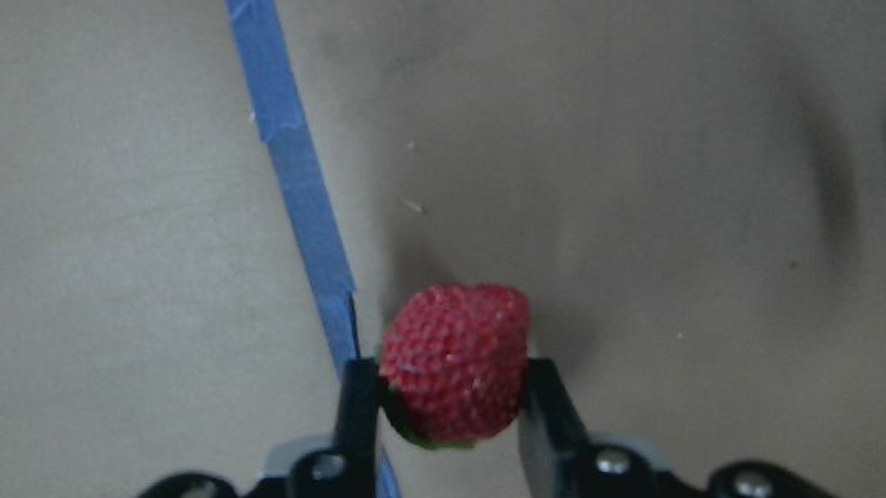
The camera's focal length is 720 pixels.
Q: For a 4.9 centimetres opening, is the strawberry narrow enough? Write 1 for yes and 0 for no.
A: 1
